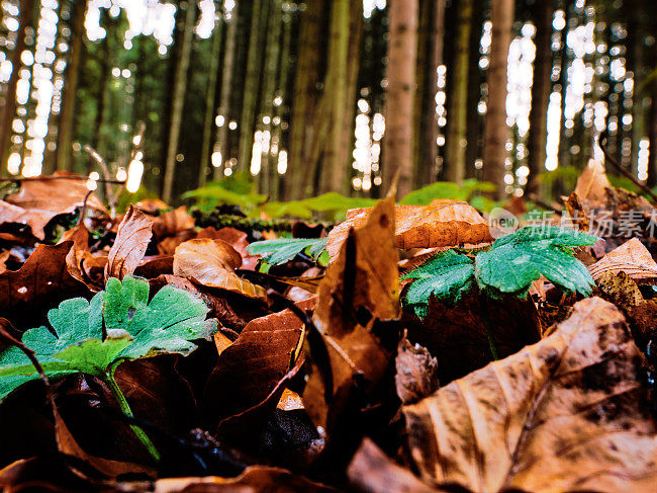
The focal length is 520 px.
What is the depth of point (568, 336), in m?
0.111
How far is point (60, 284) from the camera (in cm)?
16.9
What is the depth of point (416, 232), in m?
0.177
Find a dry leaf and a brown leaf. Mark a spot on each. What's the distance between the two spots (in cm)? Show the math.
Dry leaf: pixel (423, 225), depth ≈ 17.6 cm
Brown leaf: pixel (355, 321), depth ≈ 11.9 cm
Offset across the image ≈ 3.6 cm
Depth offset = 17.6 − 11.9 = 5.7 cm
Straight-line distance = √(offset across the image² + depth offset²) = √(3.6² + 5.7²) = 6.7 cm
